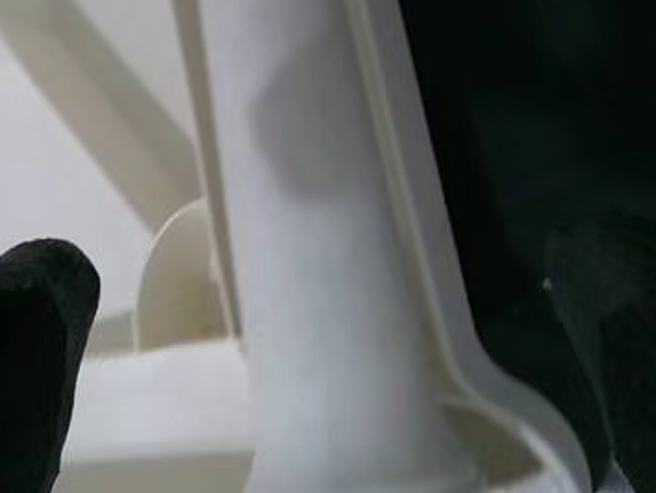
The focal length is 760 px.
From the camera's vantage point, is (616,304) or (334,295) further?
(334,295)

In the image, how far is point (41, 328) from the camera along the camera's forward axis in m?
0.082

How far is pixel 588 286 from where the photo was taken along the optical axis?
9.1 centimetres

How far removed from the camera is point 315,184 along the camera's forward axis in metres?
0.140

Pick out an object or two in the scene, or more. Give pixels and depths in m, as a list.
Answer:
- white leg (312, 288): 0.138 m

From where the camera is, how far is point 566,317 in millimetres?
97

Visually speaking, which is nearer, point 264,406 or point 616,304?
point 616,304

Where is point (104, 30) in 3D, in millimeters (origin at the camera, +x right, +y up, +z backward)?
(-68, 65, -222)

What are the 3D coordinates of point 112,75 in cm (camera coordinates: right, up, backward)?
(-6.5, 5.1, -22.1)

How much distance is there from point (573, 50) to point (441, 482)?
0.101 meters

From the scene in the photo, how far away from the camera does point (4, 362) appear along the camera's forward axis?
7.3 cm

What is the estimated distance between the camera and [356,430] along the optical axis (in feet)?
0.431

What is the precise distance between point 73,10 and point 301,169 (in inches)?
5.10

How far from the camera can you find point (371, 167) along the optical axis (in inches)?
5.67

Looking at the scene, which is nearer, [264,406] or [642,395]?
[642,395]

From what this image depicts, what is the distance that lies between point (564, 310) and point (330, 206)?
53 mm

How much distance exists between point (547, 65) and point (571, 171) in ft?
0.083

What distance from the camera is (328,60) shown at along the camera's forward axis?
143mm
